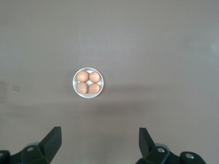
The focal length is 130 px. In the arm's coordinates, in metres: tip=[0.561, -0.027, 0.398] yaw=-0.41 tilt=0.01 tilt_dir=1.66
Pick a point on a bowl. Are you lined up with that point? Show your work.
Bowl: at (75, 83)
Spot straight below the gripper: (107, 87)
Error right in the picture: about -0.127 m
Error up in the picture: about 0.022 m
Picture right, in the arm's axes = (cos(yaw), sin(yaw)) = (cos(-0.41), sin(-0.41)) = (0.917, -0.399)
Picture up, in the arm's axes = (-sin(yaw), cos(yaw)) = (0.399, 0.917)
Move = error right * picture right + error up * picture up = -0.127 * (0.917, -0.399) + 0.022 * (0.399, 0.917) = (-0.108, 0.071) m
Target = tip + move = (0.561, -0.027) + (-0.108, 0.071) = (0.453, 0.044) m
Distance to move = sqrt((-0.108)^2 + 0.071^2) = 0.129 m
Lined up (within 0.02 m)? 0.129 >= 0.02, so no
